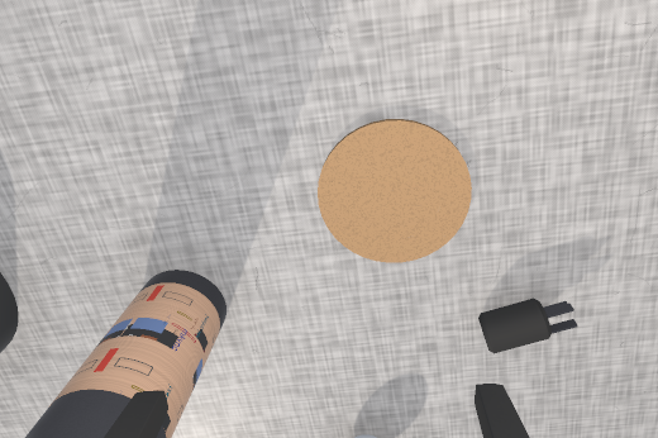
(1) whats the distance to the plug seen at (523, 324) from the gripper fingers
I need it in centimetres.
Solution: 21.9 centimeters, roughly.
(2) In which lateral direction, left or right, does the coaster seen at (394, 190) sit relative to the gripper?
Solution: I'd say right.
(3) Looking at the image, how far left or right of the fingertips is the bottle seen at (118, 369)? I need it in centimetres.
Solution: 10.8 centimeters to the left, more or less.
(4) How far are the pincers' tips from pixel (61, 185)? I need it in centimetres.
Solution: Around 25.5 centimeters, I'd say.
